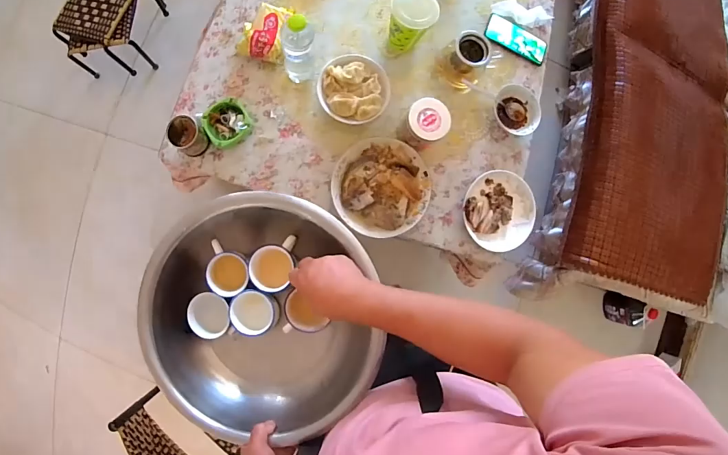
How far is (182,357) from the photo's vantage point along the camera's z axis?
1.936 feet

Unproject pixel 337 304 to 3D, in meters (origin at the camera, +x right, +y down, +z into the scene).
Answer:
(-0.032, 0.093, 0.504)

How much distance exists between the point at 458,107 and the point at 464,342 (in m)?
0.647

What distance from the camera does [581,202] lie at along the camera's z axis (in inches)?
43.84

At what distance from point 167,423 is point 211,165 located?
85.32 inches

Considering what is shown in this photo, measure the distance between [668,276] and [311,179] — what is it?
3.681ft

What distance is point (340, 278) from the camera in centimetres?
50.8

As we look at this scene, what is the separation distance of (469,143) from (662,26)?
39.48 inches

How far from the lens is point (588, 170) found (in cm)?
110.4

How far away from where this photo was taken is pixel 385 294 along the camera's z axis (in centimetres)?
47.1

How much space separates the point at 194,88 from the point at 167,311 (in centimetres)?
51.5

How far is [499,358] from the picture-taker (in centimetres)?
39.0

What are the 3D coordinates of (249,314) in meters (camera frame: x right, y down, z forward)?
(-0.183, 0.141, 0.651)

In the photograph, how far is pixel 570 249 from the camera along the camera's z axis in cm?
110.2

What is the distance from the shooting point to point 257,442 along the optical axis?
50.3 cm

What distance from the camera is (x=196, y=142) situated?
78.3 cm

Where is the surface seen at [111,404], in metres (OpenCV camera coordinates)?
(-0.897, 0.646, 1.220)
